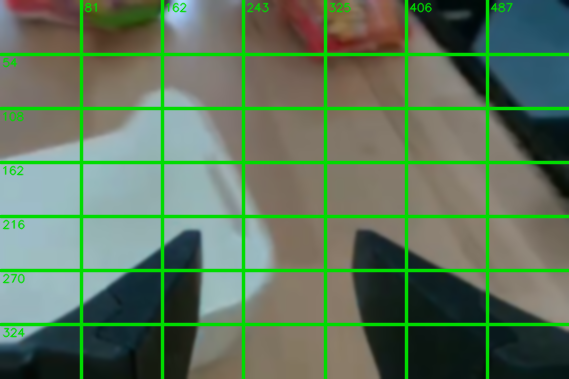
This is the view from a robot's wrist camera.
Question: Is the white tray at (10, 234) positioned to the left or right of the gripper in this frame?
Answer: left

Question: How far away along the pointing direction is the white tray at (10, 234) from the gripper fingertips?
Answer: 17.0 cm

